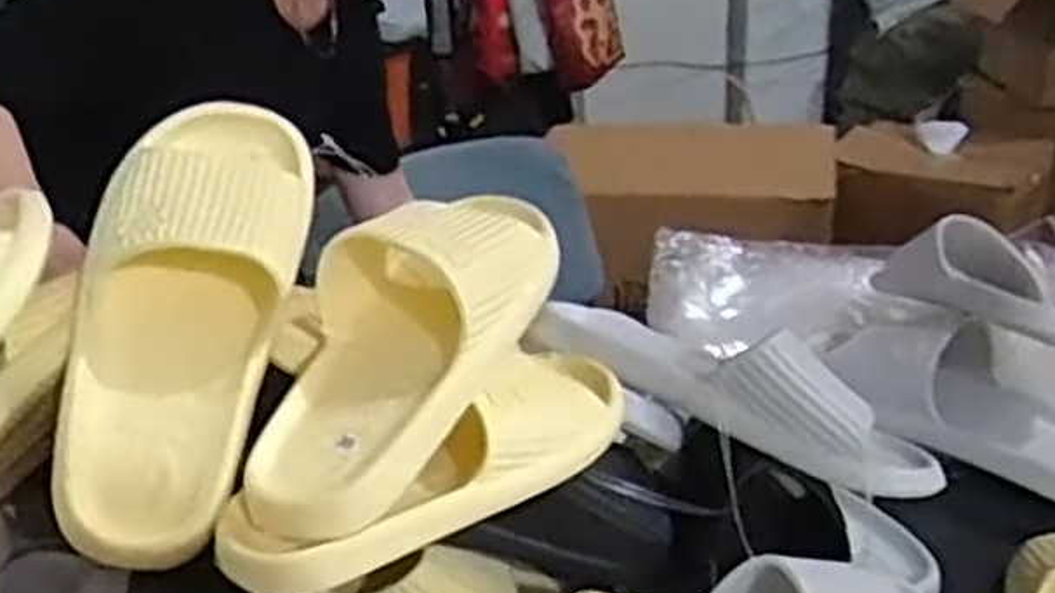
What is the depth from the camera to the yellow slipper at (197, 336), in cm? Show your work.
Opposite edges: (235, 102), (98, 564)
Actual size parallel to the image plane ≈ 24.5 cm
Size in pixels = √((235 − 98)² + (564 − 102)²) = 482 px
Focal length ≈ 1130 px
Depth = focal length × actual size / size in pixels = 1130 × 24.5 / 482 = 57.4 cm
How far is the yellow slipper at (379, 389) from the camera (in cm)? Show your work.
Opposite edges: (509, 198), (255, 525)
Actual size parallel to the image plane ≈ 21.6 cm
Size in pixels = √((509 − 255)² + (525 − 198)²) = 414 px
Depth = focal length × actual size / size in pixels = 1130 × 21.6 / 414 = 59.0 cm
